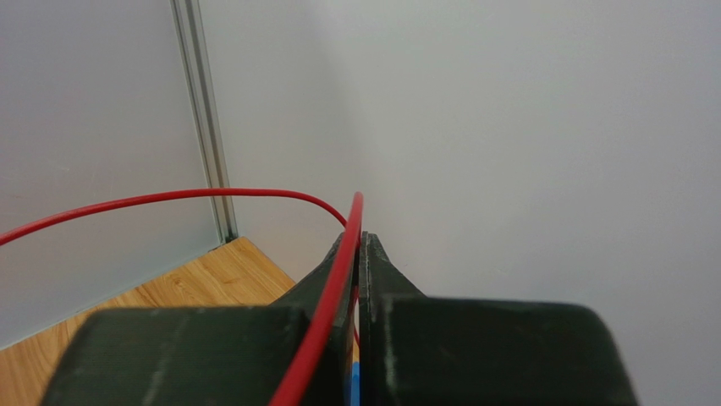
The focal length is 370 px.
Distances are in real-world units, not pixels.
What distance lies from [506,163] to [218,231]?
2.089 feet

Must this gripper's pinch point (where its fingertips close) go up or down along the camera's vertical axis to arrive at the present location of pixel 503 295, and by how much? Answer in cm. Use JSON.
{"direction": "down", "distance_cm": 7.0}

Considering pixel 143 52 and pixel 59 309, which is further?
pixel 59 309

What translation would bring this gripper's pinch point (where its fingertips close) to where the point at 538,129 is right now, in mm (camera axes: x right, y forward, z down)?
(131, 109, -68)

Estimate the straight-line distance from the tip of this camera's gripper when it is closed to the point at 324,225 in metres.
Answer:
0.363

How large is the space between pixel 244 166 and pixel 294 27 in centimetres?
28.5

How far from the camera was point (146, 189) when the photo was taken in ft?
2.066

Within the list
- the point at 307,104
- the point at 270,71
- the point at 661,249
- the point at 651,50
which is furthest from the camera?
the point at 270,71

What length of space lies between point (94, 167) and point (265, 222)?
0.275 meters

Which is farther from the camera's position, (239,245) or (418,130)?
(239,245)

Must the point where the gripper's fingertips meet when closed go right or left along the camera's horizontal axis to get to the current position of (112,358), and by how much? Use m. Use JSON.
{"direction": "left", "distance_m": 0.020}

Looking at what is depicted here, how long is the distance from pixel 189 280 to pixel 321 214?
309mm

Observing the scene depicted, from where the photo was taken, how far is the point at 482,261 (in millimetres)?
336

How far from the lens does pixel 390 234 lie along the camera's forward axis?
1.359 feet

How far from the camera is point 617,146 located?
0.228 metres

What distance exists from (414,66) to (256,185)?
0.384 metres

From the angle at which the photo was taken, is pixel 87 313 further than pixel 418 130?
Yes

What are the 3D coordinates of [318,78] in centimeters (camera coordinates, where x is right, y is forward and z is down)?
(-4.2, 40.6, -13.6)

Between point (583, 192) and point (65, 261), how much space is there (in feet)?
2.349

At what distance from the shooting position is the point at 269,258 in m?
0.697

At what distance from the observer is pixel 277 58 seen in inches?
17.64

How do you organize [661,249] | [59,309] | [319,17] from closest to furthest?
[661,249], [319,17], [59,309]

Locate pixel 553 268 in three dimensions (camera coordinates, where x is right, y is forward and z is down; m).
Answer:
(0.157, 0.288, 0.054)

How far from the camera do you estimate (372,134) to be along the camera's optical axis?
0.378 m

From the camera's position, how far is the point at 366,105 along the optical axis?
1.214ft

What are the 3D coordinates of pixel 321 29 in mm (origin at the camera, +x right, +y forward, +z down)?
(-36, 376, -177)

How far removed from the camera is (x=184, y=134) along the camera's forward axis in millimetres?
639
